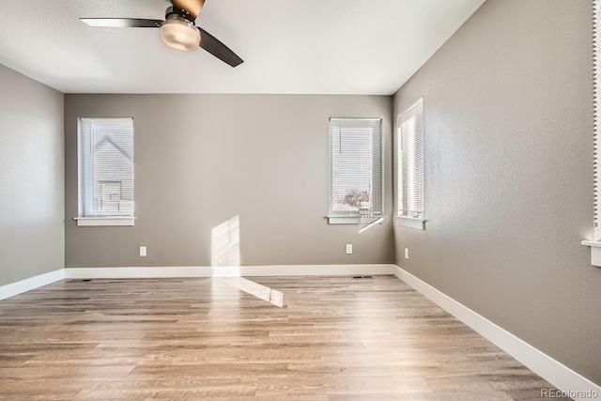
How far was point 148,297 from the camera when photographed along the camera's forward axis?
3186 mm

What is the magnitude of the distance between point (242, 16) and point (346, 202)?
2.56 meters

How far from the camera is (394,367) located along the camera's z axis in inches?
71.6

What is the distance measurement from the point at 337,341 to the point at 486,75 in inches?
86.3

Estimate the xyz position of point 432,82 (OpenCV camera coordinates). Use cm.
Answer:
(131, -117, 299)

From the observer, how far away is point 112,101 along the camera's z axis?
400 centimetres

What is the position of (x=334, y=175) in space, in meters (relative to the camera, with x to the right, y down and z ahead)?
(0.47, -0.35, 4.12)

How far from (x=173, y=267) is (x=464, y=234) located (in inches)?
136

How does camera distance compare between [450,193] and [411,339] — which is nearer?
[411,339]

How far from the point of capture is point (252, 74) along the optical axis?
3396mm

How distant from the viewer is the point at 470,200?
2.39m

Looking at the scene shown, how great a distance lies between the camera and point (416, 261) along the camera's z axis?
3408mm

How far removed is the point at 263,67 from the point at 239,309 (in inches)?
97.1

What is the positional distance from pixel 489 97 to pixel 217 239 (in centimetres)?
336

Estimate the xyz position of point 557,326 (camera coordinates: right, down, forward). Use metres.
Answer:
(1.38, 0.67, 1.61)

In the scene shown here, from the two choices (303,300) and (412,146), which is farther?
(412,146)

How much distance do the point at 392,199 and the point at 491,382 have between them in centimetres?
267

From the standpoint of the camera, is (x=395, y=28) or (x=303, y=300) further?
(x=303, y=300)

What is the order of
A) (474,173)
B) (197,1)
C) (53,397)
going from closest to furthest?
(53,397) → (197,1) → (474,173)

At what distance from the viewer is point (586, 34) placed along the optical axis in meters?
1.45

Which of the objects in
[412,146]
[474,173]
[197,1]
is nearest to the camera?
[197,1]

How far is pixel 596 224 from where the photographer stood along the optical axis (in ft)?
4.62

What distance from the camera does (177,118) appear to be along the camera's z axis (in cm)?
403
